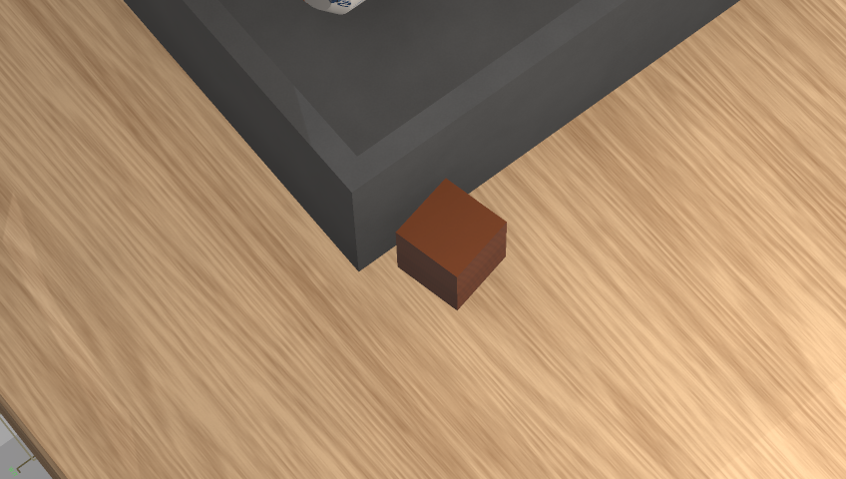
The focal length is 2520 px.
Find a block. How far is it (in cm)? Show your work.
Location: (451, 243)
Edges: (422, 283), (480, 204)
Size in the image = sqrt((480 - 422)^2 + (283 - 204)^2) = 98 px
Real size ≈ 4.4 cm
Depth = focal length * real size / size in the image = 2520 * 4.4 / 98 = 113.1 cm
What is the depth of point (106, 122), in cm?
113.2
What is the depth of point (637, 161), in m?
1.119
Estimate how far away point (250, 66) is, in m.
1.057
